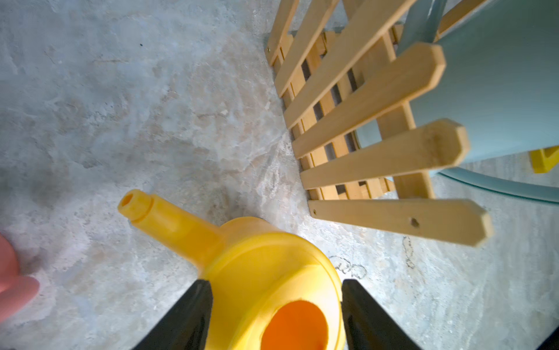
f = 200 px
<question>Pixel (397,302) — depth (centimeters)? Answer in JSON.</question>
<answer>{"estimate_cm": 26.7}</answer>
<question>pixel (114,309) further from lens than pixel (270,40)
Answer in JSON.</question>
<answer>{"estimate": false}</answer>
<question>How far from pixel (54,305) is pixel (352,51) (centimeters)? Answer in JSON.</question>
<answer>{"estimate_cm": 30.5}</answer>
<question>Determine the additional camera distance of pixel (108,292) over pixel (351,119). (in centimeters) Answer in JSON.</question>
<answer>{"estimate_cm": 4.2}</answer>
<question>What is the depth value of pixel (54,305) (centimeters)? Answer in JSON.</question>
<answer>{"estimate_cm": 17.0}</answer>
